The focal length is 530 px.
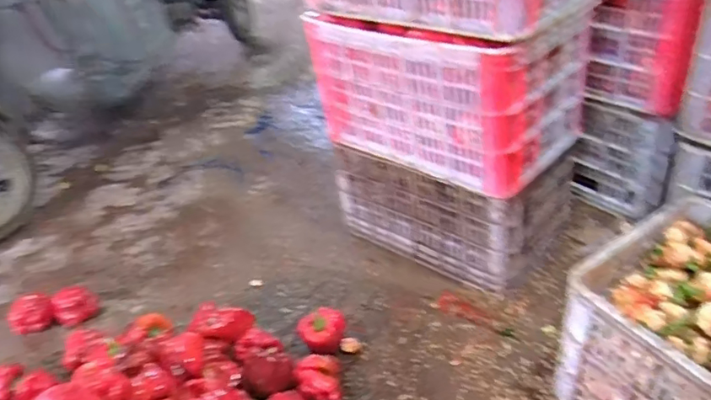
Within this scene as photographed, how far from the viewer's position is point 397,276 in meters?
1.239

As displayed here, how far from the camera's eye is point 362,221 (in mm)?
1382

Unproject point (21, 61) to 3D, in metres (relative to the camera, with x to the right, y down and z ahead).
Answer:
(-0.974, -0.408, 1.644)

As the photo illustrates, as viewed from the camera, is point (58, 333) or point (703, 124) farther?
point (58, 333)

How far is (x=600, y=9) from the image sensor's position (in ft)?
3.516

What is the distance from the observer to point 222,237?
4.871 ft

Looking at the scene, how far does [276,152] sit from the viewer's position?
1904 mm

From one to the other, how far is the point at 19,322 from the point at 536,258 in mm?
1171

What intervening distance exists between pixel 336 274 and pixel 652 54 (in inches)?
32.94

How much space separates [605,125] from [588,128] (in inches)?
1.64

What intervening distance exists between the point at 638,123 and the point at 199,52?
6.495 ft

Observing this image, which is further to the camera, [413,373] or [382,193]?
[382,193]

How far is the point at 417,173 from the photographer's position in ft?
3.747

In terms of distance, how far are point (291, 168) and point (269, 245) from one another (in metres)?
0.336

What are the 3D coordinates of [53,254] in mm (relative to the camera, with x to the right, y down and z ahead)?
(-822, 151, 1518)

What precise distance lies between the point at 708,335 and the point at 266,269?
3.216 feet

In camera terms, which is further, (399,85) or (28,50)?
(28,50)

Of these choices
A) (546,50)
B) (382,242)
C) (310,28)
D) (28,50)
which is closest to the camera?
(546,50)

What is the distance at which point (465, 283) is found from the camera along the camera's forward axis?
1.209 meters

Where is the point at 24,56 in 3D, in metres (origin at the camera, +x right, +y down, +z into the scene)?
(-0.964, -0.421, 1.639)

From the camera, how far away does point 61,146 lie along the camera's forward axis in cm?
190.6

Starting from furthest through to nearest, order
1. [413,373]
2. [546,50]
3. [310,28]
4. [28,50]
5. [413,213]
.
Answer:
[28,50] → [413,213] → [310,28] → [413,373] → [546,50]

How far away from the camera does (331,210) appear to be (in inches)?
59.91
